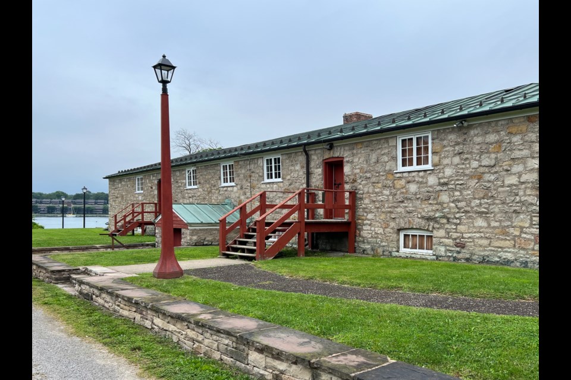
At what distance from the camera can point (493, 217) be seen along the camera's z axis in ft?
33.4

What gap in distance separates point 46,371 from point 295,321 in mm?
2671

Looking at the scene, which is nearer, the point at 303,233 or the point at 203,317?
the point at 203,317

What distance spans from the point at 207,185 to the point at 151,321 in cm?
1480

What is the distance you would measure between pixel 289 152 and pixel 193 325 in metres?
11.2

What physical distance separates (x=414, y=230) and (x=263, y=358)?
29.4 ft

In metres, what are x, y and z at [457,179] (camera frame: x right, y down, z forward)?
(4.40, -0.28, 10.90)

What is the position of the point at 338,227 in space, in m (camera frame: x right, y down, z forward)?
(1.63, 1.15, 13.13)

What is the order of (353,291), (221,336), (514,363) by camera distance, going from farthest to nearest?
(353,291) → (221,336) → (514,363)

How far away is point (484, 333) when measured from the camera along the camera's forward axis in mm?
4422

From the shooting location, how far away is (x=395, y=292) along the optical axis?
7.00 meters

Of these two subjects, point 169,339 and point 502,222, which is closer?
point 169,339

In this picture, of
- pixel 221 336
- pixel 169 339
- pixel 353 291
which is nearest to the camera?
pixel 221 336

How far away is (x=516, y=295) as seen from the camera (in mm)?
6402

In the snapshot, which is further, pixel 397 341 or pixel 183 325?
pixel 183 325

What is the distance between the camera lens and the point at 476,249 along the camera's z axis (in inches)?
412

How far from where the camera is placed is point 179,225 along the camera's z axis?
16.0 metres

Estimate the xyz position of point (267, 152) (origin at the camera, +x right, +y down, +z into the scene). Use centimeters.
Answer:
(-70, -144, 1652)

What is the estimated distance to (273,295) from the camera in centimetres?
667

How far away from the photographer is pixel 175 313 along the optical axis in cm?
514

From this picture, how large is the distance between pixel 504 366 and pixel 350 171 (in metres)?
10.2

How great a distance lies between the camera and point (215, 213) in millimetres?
17516

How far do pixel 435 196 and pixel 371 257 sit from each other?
245cm
